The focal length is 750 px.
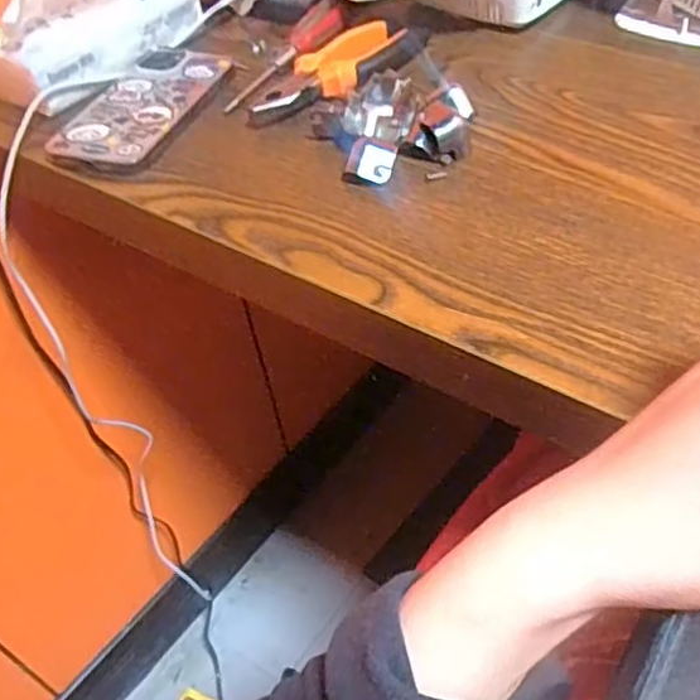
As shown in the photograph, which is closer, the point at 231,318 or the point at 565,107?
the point at 565,107

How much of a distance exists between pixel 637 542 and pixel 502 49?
0.456 m

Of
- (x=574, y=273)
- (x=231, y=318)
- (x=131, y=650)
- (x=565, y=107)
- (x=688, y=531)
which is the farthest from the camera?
(x=131, y=650)

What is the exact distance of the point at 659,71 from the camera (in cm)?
52.1

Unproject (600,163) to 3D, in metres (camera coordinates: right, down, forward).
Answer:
(0.151, -0.111, 0.448)

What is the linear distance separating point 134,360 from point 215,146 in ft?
1.062

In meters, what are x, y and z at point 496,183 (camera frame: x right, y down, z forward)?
(0.087, -0.097, 0.446)

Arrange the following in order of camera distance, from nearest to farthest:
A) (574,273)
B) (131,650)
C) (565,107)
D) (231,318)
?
(574,273) < (565,107) < (231,318) < (131,650)

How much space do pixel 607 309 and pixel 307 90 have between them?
256mm

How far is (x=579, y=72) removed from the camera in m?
0.525

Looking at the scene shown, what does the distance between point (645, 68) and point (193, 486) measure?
2.195 ft

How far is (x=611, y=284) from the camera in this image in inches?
14.88

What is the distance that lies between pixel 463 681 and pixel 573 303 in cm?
21.3

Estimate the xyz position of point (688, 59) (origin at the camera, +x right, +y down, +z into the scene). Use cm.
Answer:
(24.0, -20.3, 52.9)

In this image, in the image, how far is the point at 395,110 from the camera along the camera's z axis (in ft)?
1.604

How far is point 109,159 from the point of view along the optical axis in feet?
1.577

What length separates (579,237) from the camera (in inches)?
15.95

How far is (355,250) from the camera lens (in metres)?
0.416

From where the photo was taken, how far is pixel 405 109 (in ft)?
1.601

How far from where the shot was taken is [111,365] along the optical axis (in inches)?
29.57

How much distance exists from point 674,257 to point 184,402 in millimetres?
596

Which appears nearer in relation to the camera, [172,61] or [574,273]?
[574,273]

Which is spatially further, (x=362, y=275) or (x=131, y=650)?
(x=131, y=650)
